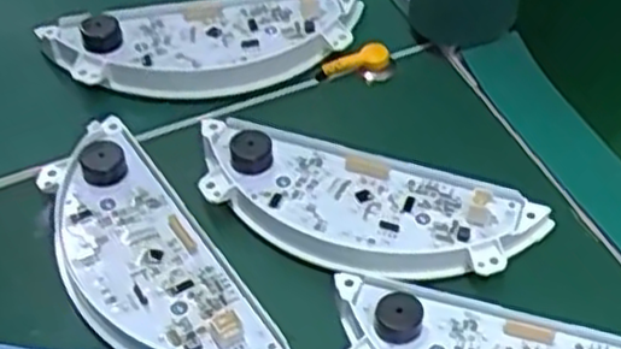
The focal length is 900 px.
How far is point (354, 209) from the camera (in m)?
0.430
